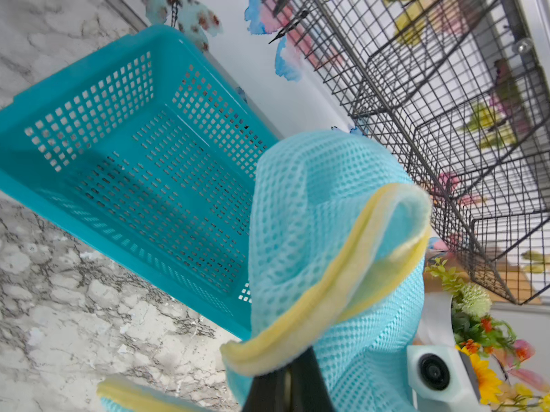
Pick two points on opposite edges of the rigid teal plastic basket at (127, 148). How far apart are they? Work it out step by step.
Actual span: about 26.4 cm
Edge pixels: (99, 250), (212, 67)
Span in the image = sqrt((212 - 99)^2 + (250 - 67)^2) = 215 px
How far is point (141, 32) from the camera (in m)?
0.290
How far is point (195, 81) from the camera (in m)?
0.347
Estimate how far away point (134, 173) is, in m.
0.340
